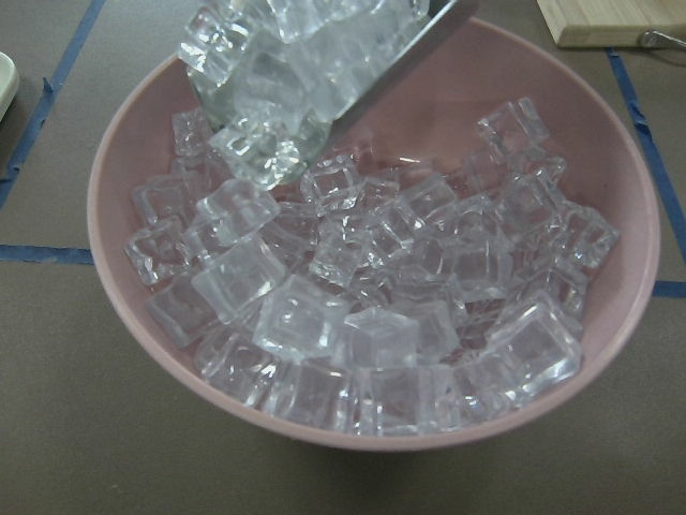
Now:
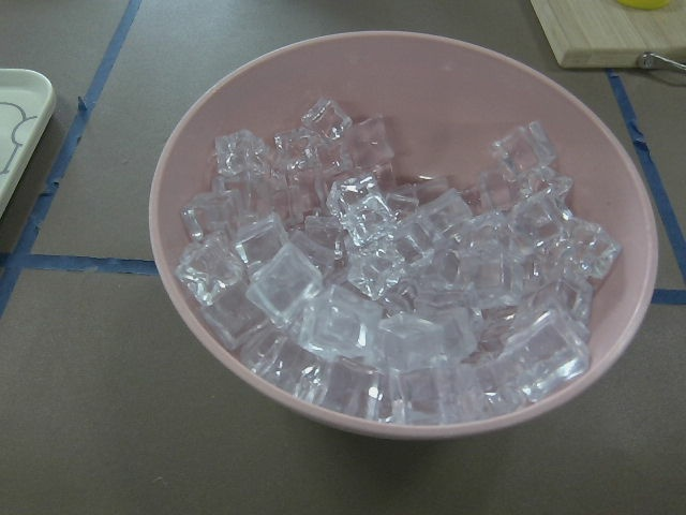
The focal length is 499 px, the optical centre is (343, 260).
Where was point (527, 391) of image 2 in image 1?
[512, 394]
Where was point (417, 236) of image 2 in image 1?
[395, 224]
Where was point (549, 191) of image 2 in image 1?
[539, 173]
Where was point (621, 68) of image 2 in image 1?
[621, 47]
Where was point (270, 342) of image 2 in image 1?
[225, 339]
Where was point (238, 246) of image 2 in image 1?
[193, 232]
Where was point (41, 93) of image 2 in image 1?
[3, 74]
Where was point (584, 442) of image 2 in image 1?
[578, 447]
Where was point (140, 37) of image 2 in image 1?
[113, 15]
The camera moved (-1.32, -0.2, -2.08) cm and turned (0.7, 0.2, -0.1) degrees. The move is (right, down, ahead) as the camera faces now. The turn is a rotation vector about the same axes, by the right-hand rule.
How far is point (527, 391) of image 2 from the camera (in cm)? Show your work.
In image 1: (512, 394)
Lens distortion: small
With the camera's turn undone = (512, 394) rotated by (-0.7, -0.2, 0.1) degrees = (510, 401)
Disparity in x = 510 - 527 = -17 px
Pixels from centre = 510 - 343 = 167 px
Depth = (focal length · move right - pixels from centre · move ahead) / disparity = (499 · (-1.32) - 167 · (-2.08)) / (-17) = (-658.68 - (-347.36)) / (-17) = -311.32 / (-17) = 18.3 cm
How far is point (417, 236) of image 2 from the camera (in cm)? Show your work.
In image 1: (395, 224)
Lens distortion: small
With the camera's turn undone = (395, 224) rotated by (-0.7, -0.2, 0.1) degrees = (393, 230)
Disparity in x = 393 - 417 = -24 px
Pixels from centre = 393 - 343 = 50 px
Depth = (focal length · move right - pixels from centre · move ahead) / disparity = (499 · (-1.32) - 50 · (-2.08)) / (-24) = (-658.68 - (-104)) / (-24) = -554.68 / (-24) = 23.1 cm
